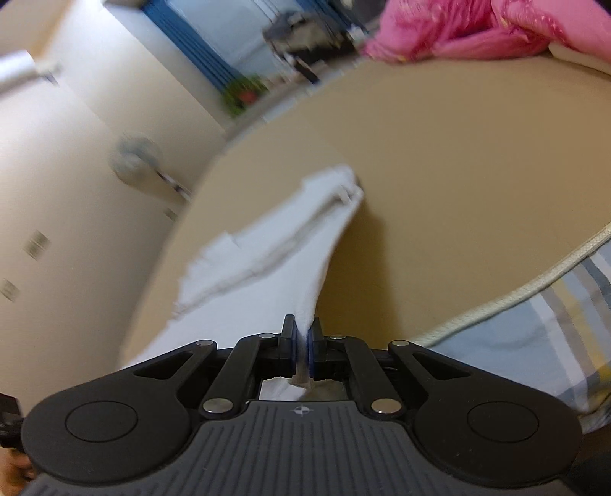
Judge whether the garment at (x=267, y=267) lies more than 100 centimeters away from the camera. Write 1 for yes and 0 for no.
0
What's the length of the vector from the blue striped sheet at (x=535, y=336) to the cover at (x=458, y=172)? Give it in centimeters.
Best guess: 28.5 centimeters.
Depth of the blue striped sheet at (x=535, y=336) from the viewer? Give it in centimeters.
Around 19.8 centimeters.
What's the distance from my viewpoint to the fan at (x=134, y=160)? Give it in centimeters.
Somewhere near 176.9 centimeters.
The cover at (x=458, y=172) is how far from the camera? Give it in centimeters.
Roughly 39.2 centimeters from the viewpoint.
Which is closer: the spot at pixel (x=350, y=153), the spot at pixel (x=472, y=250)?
The spot at pixel (x=472, y=250) is closer to the camera.
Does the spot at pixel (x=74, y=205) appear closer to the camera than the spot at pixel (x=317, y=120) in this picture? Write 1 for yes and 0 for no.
0
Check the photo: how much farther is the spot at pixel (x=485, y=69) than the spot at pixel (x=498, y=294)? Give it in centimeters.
Estimated 28.5 centimeters.
